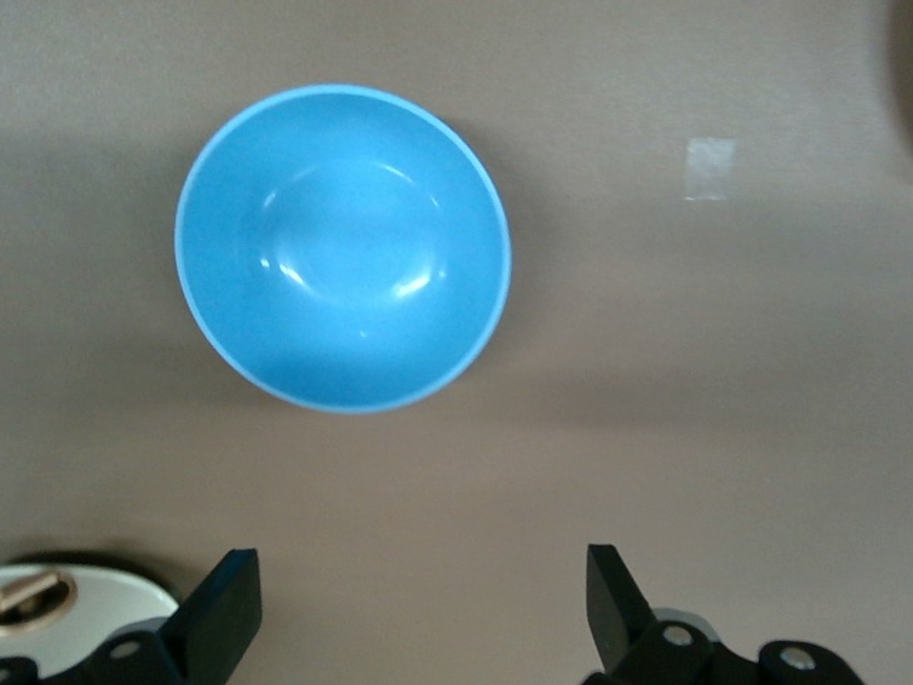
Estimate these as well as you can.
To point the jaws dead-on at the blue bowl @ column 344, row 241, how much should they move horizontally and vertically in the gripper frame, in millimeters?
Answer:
The gripper should go 46 mm to the left and 104 mm up.
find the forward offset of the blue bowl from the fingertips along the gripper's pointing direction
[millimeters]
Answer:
About 112 mm, forward only.
